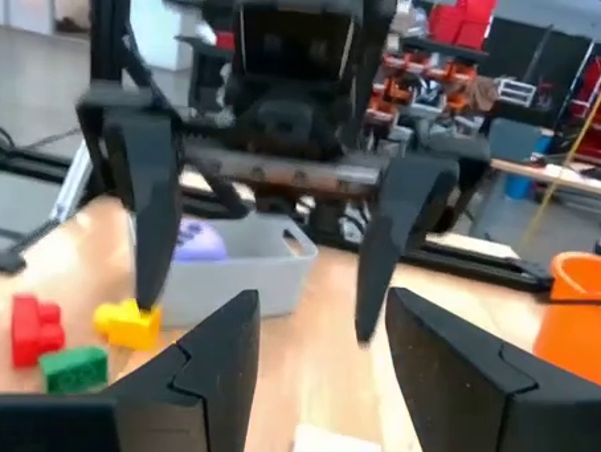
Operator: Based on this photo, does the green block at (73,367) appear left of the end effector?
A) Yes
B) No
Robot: A
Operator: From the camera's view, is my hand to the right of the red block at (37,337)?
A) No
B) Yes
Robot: B
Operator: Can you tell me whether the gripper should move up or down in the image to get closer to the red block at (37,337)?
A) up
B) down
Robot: B
